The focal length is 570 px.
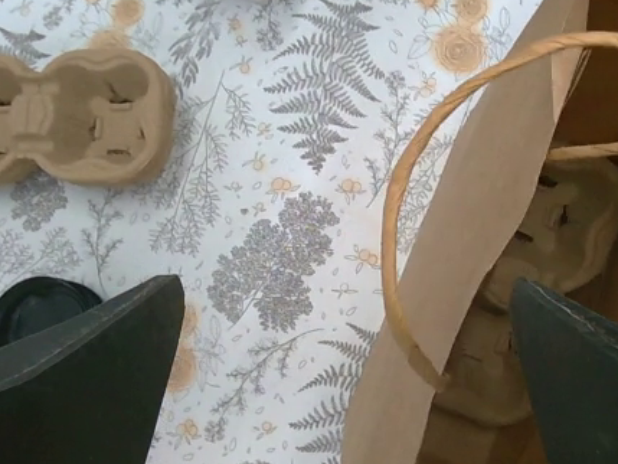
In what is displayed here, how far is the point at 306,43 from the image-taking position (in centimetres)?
49.8

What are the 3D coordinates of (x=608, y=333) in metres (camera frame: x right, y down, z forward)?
(0.055, 0.019, 0.099)

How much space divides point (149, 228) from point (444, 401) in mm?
286

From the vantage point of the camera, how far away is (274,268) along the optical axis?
484 mm

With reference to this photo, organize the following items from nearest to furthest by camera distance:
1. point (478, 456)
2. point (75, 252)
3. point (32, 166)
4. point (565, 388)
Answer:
point (565, 388)
point (478, 456)
point (32, 166)
point (75, 252)

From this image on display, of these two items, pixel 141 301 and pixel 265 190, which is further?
pixel 265 190

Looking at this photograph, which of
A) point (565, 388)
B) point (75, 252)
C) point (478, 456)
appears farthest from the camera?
point (75, 252)

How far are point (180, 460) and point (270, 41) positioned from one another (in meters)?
0.367

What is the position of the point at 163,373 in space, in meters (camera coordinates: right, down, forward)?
(-0.036, 0.035, 0.142)

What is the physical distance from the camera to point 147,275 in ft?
1.632

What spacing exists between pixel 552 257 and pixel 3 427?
15.30 inches

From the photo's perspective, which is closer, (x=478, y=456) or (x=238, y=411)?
(x=478, y=456)

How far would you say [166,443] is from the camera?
0.483 m

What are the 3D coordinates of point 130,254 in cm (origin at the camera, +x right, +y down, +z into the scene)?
(-15.4, 1.9, 50.1)

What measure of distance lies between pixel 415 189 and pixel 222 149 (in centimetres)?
17.1

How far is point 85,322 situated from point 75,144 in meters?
0.404

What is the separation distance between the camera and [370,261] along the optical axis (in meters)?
0.475

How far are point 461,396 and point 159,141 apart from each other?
303mm

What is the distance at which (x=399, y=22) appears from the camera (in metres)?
0.489

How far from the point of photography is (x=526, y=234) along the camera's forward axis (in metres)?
0.410

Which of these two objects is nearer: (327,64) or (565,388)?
(565,388)

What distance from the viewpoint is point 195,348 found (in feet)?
1.597

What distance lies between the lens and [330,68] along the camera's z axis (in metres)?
0.494
